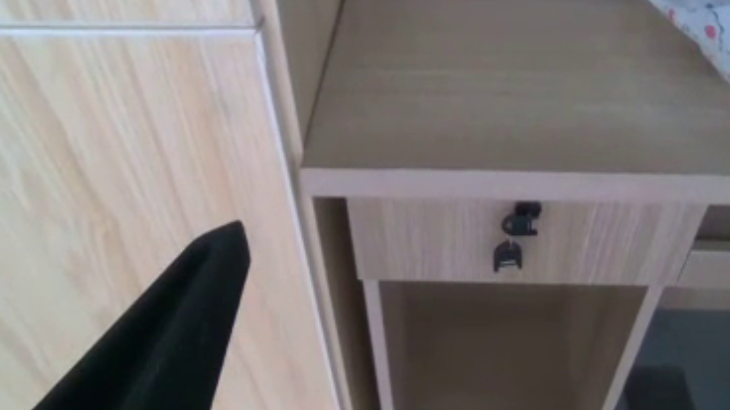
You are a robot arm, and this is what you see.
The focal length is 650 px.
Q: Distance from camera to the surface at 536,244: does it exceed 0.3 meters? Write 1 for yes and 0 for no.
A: 1
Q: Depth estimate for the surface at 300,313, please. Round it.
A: The surface at 300,313 sits about 62 centimeters away.
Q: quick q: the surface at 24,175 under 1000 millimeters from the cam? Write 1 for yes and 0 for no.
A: 1
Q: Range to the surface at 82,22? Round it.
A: The camera is 43 centimeters from the surface at 82,22.
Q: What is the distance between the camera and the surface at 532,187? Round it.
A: It's about 48 centimeters away.
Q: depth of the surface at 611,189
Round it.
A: Its depth is about 47 centimeters.
